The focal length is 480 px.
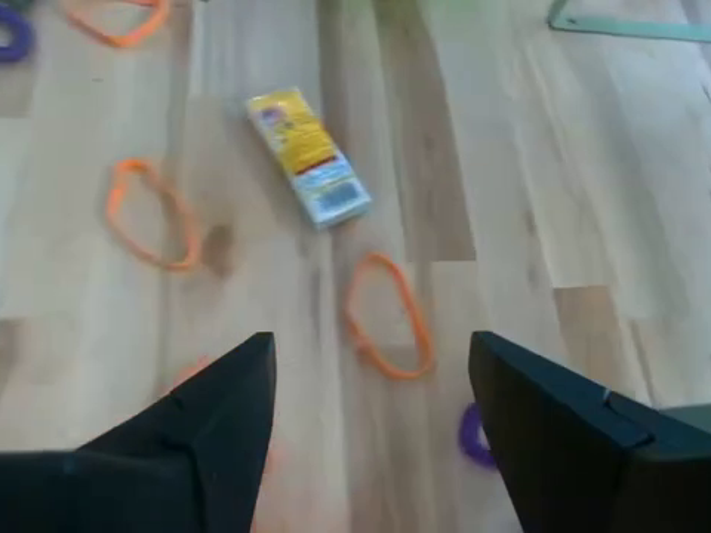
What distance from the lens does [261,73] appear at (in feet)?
1.05

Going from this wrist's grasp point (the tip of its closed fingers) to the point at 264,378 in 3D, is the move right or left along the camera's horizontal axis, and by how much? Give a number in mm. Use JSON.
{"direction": "left", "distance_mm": 23}

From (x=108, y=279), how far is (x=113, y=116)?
0.11 meters

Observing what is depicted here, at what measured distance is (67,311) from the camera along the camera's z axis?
0.24 m

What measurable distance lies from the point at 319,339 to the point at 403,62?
0.21 m

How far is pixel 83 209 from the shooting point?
26.5 cm

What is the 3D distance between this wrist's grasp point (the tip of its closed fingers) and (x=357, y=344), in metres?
0.15

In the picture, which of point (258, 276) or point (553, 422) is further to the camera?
point (258, 276)

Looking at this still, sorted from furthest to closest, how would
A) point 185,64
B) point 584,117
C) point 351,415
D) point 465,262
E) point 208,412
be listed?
1. point 584,117
2. point 185,64
3. point 465,262
4. point 351,415
5. point 208,412

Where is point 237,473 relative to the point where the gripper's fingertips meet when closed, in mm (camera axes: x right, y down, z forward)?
(-25, 14, -35)

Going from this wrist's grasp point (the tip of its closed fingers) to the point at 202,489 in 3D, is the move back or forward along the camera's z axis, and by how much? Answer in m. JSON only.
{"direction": "back", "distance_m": 0.050}

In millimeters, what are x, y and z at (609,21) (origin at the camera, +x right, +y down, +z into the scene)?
(204, -197, 390)

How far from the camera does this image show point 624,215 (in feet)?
1.05

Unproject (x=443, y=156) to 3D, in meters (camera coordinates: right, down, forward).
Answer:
(0.057, -0.072, 0.317)

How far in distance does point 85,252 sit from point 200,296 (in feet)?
0.23

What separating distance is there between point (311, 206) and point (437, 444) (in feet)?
0.47

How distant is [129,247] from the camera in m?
0.26

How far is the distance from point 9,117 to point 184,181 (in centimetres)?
11.5

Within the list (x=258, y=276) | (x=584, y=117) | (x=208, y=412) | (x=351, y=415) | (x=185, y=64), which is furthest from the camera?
(x=584, y=117)

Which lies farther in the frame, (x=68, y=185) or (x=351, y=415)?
(x=68, y=185)

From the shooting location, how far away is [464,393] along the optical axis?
0.854ft

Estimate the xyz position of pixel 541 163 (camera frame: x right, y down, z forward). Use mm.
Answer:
(125, -69, 327)

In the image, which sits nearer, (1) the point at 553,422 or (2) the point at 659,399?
(1) the point at 553,422

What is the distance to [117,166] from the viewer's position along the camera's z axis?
278 mm

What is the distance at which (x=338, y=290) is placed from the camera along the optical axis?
27.1cm

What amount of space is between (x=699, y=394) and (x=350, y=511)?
0.21 m

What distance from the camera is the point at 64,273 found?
250 mm
